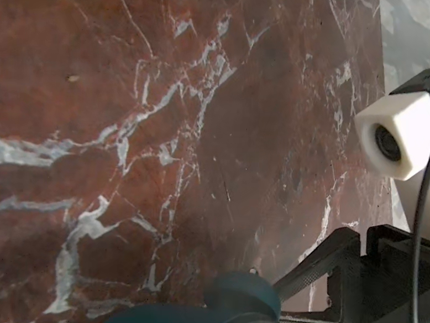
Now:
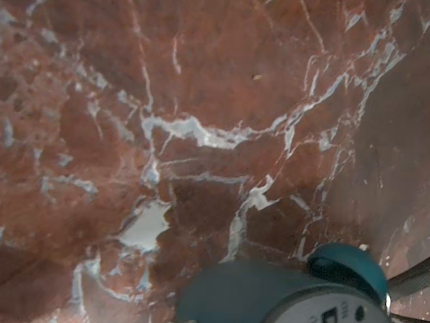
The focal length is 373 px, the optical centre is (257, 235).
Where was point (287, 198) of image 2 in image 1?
[129, 221]
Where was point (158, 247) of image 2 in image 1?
out of view
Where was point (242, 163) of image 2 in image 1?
[65, 183]
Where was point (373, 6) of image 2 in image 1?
[200, 16]
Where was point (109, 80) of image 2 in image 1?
out of view
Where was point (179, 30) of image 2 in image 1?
out of view
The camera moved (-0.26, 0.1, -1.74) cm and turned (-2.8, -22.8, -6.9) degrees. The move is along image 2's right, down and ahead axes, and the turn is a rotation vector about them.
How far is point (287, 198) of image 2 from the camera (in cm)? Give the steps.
Same point in image 1: (129, 221)
Lens distortion: small
Corrected for the turn = (129, 221) rotated by (2.8, 22.8, 6.9) degrees = (285, 198)
Shift in x = 285 - 287 = -2 px, too small to triangulate
Depth by eye: about 17.6 cm
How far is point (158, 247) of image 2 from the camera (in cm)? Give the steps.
Same point in image 1: out of view, so can't triangulate
Depth by eye: about 14.2 cm
